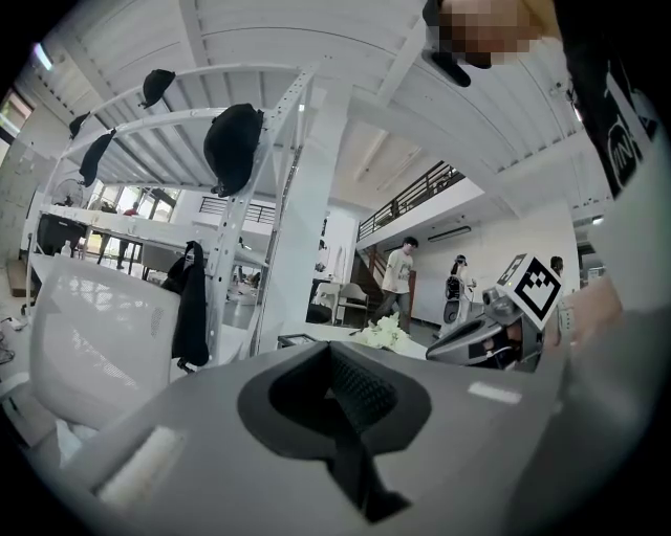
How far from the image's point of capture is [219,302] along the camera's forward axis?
11.57 inches

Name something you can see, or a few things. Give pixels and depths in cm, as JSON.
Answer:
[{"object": "white metal rack", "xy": [275, 128], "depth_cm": 35.3}]

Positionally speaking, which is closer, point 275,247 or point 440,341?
point 440,341

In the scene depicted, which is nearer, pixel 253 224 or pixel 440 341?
pixel 440 341

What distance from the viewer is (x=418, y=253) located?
4397mm

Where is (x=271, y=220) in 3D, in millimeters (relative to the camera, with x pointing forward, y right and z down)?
(5616, -2259, -1675)

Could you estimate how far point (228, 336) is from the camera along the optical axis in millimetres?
674

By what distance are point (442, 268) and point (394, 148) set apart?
3.408 meters

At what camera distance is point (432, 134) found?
4.253ft

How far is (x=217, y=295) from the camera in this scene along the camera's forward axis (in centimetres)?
29.2

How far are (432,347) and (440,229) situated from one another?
4.429 m

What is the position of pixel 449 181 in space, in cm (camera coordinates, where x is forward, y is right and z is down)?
(268.8, 252.3, -178.5)

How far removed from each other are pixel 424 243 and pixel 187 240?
16.544 ft

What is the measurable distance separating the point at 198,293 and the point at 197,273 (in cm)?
3.9

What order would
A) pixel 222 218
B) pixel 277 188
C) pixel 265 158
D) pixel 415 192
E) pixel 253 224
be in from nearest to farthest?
1. pixel 222 218
2. pixel 265 158
3. pixel 277 188
4. pixel 415 192
5. pixel 253 224

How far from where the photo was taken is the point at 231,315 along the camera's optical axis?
2.278 m

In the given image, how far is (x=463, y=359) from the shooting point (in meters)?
0.138

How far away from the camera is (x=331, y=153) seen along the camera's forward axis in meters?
0.886
